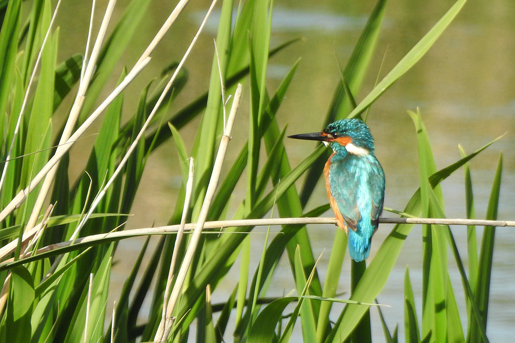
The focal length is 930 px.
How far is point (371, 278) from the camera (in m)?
0.69
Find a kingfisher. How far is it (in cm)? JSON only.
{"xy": [352, 181], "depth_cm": 86.4}
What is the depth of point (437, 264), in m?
0.70
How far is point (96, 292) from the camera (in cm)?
66.1
